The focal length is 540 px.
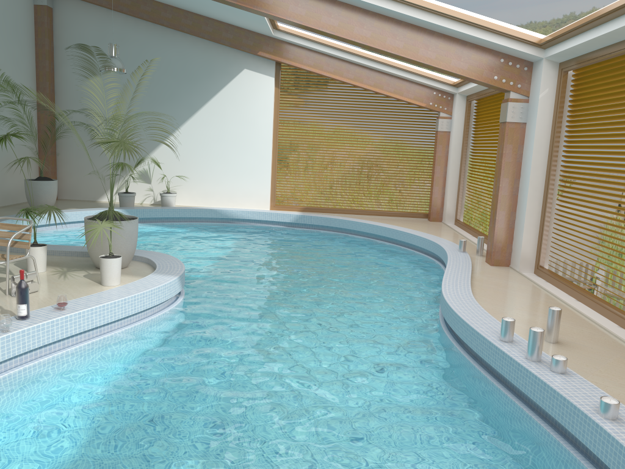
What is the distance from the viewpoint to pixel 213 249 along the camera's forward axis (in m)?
9.84

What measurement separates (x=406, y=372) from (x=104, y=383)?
256 centimetres

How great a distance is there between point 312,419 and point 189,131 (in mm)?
10718

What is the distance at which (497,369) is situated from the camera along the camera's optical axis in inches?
183

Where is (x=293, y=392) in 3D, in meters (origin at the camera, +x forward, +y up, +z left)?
(4.34, -1.27, 0.15)

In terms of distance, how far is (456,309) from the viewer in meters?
5.70

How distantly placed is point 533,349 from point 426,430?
1176 mm

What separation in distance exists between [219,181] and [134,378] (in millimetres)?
9548

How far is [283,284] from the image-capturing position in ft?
25.1

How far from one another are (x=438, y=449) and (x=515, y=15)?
53.4 ft

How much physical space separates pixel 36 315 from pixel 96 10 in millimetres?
10574

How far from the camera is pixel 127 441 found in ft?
11.5

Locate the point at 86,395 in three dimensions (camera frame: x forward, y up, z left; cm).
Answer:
(411, -122, 171)

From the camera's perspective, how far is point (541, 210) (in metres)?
7.87

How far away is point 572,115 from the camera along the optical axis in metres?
7.54

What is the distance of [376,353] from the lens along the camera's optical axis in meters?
5.26

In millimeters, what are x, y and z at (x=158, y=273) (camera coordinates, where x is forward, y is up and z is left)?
(6553, -469, 1859)

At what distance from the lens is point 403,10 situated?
24.5 feet

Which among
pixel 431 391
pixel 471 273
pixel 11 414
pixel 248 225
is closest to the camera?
pixel 11 414

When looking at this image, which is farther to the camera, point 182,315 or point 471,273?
point 471,273

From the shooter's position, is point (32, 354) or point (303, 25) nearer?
point (32, 354)

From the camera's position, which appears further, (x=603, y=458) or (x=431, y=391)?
(x=431, y=391)

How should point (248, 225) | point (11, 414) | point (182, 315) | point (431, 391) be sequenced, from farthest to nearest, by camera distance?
point (248, 225) > point (182, 315) > point (431, 391) > point (11, 414)
